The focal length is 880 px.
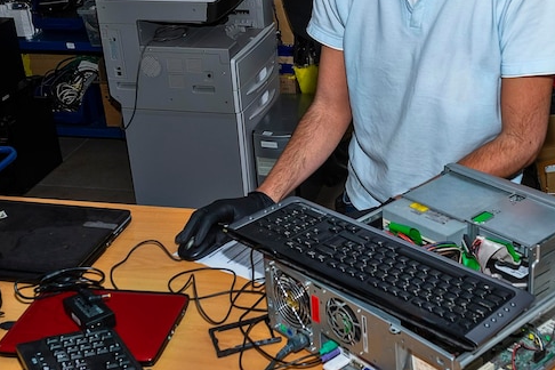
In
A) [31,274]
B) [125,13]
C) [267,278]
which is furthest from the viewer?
[125,13]

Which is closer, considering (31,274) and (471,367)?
(471,367)

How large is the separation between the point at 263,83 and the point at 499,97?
5.72 ft

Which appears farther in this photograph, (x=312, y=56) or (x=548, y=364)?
(x=312, y=56)

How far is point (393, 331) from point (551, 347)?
27 cm

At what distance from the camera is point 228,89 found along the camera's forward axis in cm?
304

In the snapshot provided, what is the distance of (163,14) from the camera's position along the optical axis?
117 inches

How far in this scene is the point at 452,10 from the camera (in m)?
1.59

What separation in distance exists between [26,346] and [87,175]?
9.10ft

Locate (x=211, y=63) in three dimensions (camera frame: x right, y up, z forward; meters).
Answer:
(-0.22, 0.42, 3.02)

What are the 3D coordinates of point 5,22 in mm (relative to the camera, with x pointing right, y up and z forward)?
(-1100, 657, 3575)

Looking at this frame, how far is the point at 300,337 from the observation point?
4.04 ft

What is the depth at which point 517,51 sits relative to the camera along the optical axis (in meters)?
1.52

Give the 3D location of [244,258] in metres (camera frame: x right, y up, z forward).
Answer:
(-0.06, -0.13, 1.52)

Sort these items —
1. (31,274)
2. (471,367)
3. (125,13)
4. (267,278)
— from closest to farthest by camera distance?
(471,367), (267,278), (31,274), (125,13)

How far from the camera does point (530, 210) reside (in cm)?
120

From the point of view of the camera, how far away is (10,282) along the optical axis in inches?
59.3

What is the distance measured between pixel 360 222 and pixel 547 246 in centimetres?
26

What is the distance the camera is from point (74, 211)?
1669mm

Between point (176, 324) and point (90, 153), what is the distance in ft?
9.77

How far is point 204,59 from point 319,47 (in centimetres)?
60

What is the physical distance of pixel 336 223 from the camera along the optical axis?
1240 millimetres

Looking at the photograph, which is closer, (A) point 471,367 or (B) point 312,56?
(A) point 471,367
